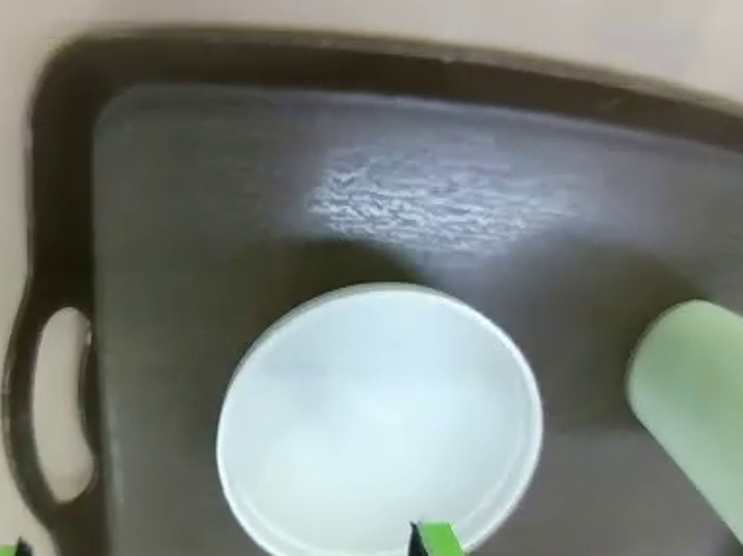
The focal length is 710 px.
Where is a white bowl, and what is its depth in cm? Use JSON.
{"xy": [378, 432], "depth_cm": 28.7}
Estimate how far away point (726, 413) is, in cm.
21.9
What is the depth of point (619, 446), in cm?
30.9
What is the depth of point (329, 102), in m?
0.245
